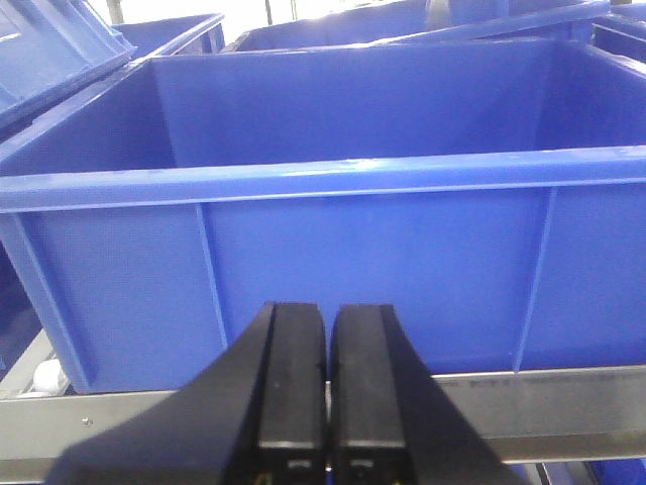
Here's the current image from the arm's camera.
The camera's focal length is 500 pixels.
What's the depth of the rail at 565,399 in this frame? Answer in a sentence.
The distance from the camera to the rail at 565,399 is 13 inches.
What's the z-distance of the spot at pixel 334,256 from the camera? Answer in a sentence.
Looking through the camera, the spot at pixel 334,256 is about 12 inches away.
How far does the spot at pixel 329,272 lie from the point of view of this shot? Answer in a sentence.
In camera coordinates, the spot at pixel 329,272 has a depth of 12 inches.
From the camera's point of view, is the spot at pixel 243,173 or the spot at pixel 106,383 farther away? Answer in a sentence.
Between the spot at pixel 106,383 and the spot at pixel 243,173, the one lying at greater depth is the spot at pixel 106,383.
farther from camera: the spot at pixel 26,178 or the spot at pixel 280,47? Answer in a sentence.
Of the spot at pixel 26,178 and the spot at pixel 280,47, the camera is farther from the spot at pixel 280,47.
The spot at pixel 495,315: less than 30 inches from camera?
yes
